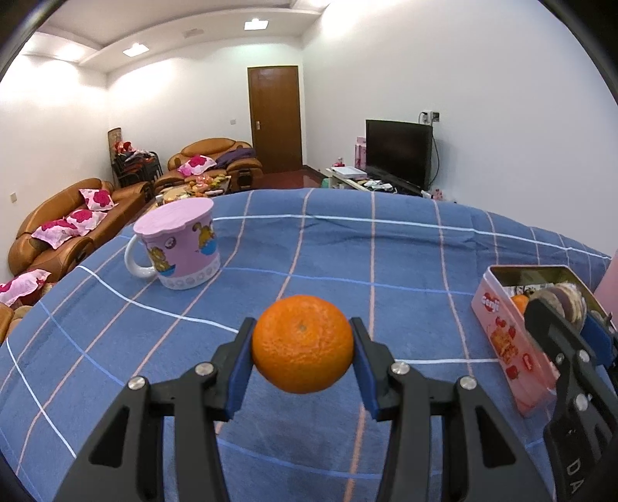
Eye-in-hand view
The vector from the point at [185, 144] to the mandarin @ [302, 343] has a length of 4.37 meters.
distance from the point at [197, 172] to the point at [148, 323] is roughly 3.19 meters
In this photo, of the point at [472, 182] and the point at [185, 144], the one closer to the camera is the point at [472, 182].
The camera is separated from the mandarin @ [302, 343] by 0.09 meters.
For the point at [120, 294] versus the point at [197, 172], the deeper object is the point at [197, 172].
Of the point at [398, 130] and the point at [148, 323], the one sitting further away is the point at [398, 130].
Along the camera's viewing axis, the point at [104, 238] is 1.60 meters out.
